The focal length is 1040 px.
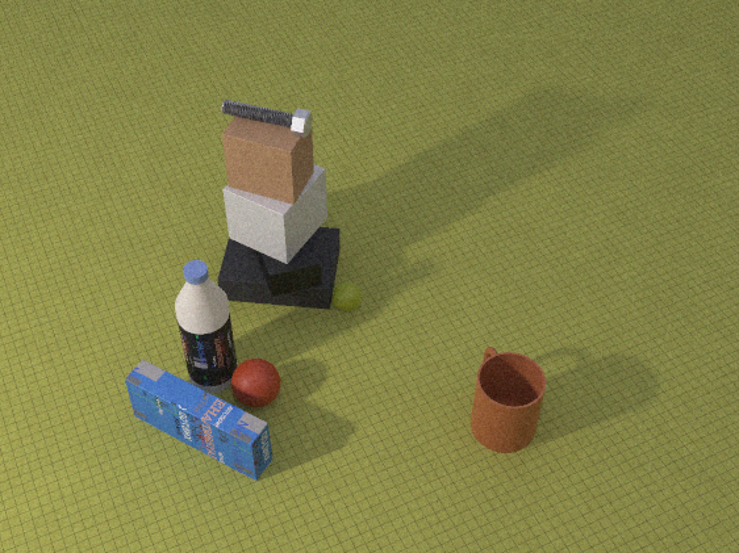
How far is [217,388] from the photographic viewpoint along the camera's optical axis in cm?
143.2

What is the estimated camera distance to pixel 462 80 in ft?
6.245

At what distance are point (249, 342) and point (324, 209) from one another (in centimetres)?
22.0

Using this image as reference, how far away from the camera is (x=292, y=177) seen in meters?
1.372

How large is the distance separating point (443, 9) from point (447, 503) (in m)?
1.098

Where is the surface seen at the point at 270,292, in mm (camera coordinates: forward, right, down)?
(1493, -143, 23)

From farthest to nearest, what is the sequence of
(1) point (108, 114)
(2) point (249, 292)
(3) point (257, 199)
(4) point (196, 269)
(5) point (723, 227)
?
(1) point (108, 114)
(5) point (723, 227)
(2) point (249, 292)
(3) point (257, 199)
(4) point (196, 269)

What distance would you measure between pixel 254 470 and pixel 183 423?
111 millimetres

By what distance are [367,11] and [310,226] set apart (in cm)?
72.3

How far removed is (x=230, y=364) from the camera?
141.7 centimetres

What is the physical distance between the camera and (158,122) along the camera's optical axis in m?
1.817

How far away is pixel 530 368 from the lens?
1357 millimetres

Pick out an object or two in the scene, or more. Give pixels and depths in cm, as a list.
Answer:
- bottle [205,330]: 133.5 cm
- bolt [271,117]: 135.2 cm
- box [200,419]: 130.8 cm
- ball [347,297]: 150.5 cm

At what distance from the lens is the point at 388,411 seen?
1418mm

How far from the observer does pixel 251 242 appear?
4.851 feet

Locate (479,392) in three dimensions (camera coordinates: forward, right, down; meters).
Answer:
(1.323, 0.140, 0.147)

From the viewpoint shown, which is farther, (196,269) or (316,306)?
(316,306)

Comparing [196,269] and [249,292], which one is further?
[249,292]
